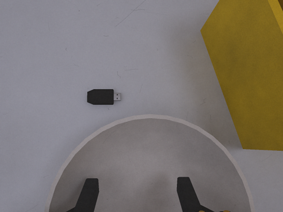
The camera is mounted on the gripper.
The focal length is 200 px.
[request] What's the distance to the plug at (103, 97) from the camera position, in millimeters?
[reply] 188 mm
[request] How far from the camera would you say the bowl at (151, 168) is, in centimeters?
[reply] 18.0 cm
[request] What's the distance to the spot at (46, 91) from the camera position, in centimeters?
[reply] 19.1 cm
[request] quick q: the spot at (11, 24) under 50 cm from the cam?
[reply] yes
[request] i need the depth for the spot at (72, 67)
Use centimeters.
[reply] 19.8 cm
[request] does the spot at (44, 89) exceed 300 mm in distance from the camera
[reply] no
